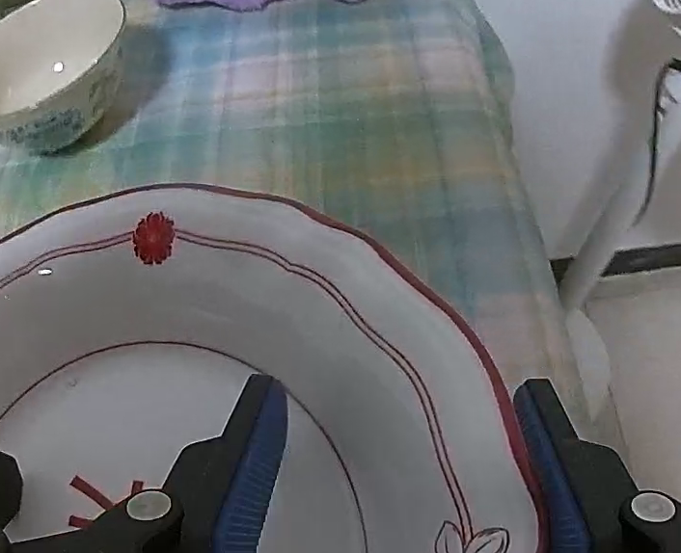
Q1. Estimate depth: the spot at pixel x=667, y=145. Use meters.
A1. 0.483 meters or so.

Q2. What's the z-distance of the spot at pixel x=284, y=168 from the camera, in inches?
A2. 13.1 inches from the camera.

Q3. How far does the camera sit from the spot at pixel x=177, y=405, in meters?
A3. Its depth is about 0.142 meters.

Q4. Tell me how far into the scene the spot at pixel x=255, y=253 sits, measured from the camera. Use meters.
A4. 0.136 meters, roughly.

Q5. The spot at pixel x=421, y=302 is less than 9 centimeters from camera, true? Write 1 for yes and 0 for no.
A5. 0

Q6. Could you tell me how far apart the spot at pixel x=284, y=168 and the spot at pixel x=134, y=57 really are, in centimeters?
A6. I get 17.1 centimeters.

